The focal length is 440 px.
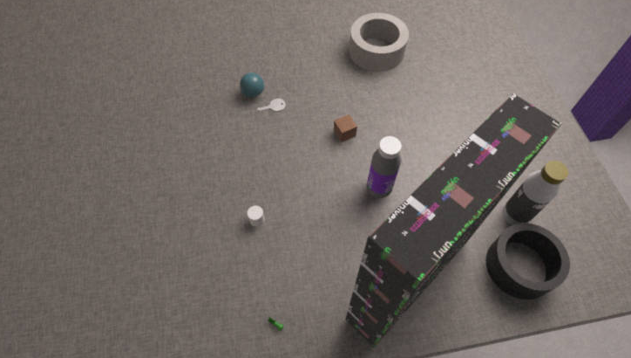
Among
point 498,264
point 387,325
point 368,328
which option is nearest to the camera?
point 387,325

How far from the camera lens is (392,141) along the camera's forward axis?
623 millimetres

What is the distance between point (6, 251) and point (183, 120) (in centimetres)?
34.2

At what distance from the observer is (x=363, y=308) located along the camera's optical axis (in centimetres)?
50.8

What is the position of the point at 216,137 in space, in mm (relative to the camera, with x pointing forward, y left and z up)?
(773, 174, 73)

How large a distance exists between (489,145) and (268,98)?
49.7 centimetres

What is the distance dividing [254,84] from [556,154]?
0.538 meters

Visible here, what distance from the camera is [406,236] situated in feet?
1.175

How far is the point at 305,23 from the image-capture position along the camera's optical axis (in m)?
0.919

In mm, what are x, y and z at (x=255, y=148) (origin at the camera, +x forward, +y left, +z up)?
(762, 103, 52)

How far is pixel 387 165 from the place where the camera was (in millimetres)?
635

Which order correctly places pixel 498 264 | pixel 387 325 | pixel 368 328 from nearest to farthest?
pixel 387 325 < pixel 368 328 < pixel 498 264

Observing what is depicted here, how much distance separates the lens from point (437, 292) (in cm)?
63.8

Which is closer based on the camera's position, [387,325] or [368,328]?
[387,325]

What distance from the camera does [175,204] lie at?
2.322 feet

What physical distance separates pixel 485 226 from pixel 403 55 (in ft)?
1.210

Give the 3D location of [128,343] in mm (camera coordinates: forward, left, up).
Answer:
(602, 256, -225)

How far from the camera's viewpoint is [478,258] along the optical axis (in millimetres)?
665

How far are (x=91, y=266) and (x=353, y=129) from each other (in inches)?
18.30

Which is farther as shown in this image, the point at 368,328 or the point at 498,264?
the point at 498,264

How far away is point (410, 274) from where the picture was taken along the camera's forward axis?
0.343 m

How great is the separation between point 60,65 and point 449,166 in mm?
805
